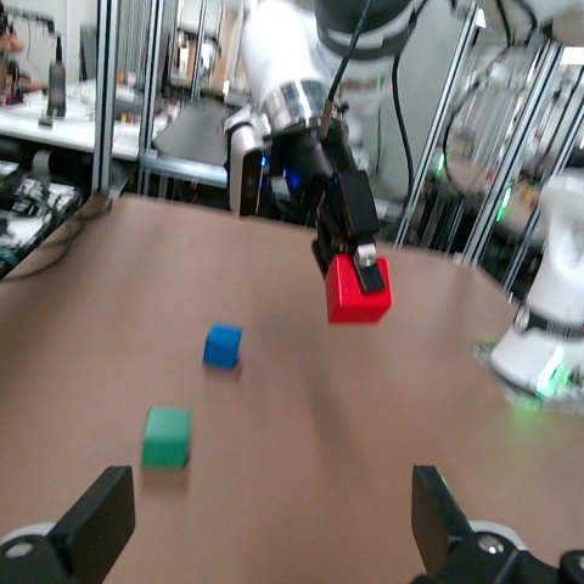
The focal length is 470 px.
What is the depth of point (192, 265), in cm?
105.4
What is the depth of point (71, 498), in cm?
48.3
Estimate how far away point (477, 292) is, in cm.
132.6
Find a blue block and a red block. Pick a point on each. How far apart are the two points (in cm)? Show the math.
Blue block: at (223, 341), depth ≈ 73.1 cm
Red block: at (351, 307), depth ≈ 48.3 cm
Difference in the image plane ≈ 18.3 cm
Depth difference = 73.1 − 48.3 = 24.8 cm
Straight-line distance = √(difference in the image plane² + depth difference²) = √(18.3² + 24.8²) = 30.8 cm
